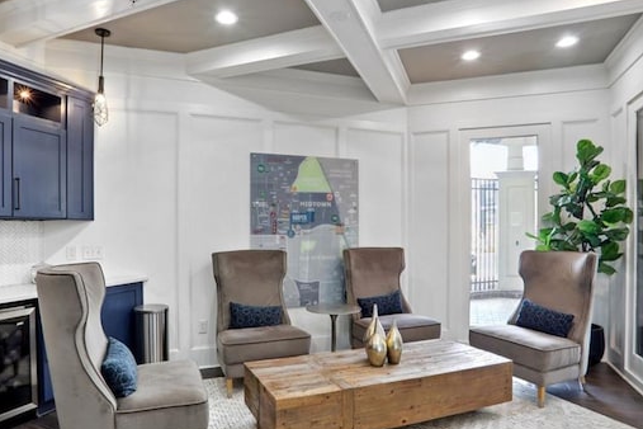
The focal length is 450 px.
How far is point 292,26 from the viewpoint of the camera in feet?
12.1

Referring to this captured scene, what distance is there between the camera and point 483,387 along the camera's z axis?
10.1ft

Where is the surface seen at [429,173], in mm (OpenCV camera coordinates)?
(1238, -475, 5284)

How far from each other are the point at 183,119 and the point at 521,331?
11.7ft

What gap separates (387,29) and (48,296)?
2.93 metres

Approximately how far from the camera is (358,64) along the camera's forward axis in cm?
396

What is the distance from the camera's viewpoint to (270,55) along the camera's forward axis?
3868mm

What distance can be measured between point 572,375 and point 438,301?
1.80m

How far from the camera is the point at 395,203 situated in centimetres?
528

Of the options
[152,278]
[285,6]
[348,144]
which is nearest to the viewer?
[285,6]

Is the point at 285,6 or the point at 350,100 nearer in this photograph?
the point at 285,6

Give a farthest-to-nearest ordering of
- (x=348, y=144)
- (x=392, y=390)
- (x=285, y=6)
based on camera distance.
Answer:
(x=348, y=144) > (x=285, y=6) > (x=392, y=390)

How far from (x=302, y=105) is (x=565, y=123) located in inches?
108

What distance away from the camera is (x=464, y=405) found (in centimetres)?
300

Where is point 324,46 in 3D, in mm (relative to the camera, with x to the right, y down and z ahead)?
(16, -1366, 3687)

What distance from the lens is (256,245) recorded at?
4552mm

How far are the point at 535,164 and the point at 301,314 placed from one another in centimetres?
299

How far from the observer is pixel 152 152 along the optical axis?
13.7 ft

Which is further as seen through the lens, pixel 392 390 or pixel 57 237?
pixel 57 237

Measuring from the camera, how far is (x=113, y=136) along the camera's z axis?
13.2 feet

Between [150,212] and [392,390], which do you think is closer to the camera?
[392,390]

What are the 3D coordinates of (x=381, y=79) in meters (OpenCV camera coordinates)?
(0.57, -1.30, 4.39)

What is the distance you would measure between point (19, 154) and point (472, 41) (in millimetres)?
3786
